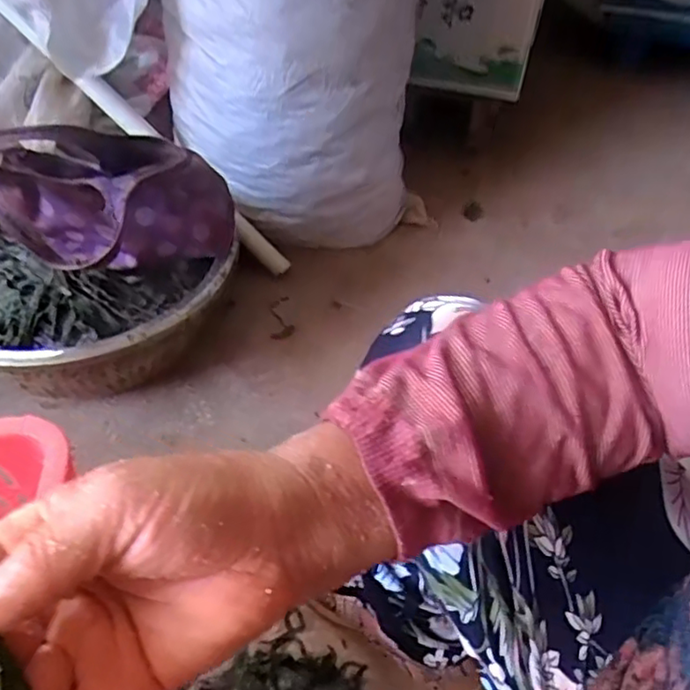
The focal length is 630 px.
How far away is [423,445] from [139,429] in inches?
25.96

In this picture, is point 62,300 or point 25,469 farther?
point 62,300

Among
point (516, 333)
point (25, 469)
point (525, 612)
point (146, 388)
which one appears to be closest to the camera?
point (516, 333)

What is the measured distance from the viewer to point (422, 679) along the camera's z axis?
1.923 feet

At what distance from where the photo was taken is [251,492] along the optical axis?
0.207 m

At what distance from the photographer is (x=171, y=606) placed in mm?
201

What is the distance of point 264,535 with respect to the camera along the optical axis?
8.09 inches

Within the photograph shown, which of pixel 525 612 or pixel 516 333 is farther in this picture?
pixel 525 612

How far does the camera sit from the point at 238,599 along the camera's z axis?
200 millimetres

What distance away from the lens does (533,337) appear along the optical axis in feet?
0.862

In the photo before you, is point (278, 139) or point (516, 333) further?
point (278, 139)

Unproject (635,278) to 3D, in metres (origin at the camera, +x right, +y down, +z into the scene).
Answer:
(0.127, -0.029, 0.271)

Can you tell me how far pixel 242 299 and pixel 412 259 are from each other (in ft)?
1.125

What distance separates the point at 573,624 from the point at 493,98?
1138mm

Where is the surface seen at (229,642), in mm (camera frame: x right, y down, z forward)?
(-37, 96, 199)

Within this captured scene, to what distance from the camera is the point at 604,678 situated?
29.6 cm

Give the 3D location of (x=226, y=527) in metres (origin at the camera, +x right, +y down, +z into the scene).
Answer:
(-0.037, 0.058, 0.196)

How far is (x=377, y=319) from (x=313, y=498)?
814mm

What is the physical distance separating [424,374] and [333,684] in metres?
0.465

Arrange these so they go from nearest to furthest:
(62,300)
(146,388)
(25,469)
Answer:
(25,469), (62,300), (146,388)

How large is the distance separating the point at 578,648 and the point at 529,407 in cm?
16.2

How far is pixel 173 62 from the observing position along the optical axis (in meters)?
1.025

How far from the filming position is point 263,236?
41.26 inches
